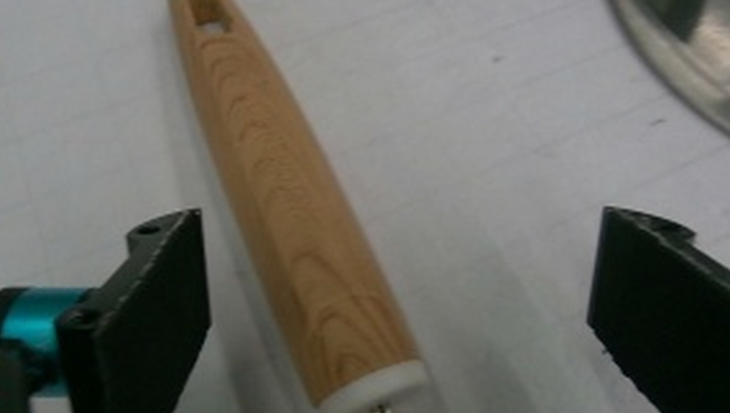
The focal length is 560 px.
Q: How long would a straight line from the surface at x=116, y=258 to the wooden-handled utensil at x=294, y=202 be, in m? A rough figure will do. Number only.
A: 0.05
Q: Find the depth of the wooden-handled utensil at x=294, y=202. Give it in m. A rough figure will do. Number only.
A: 0.11
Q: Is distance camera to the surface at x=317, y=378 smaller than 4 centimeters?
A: No.
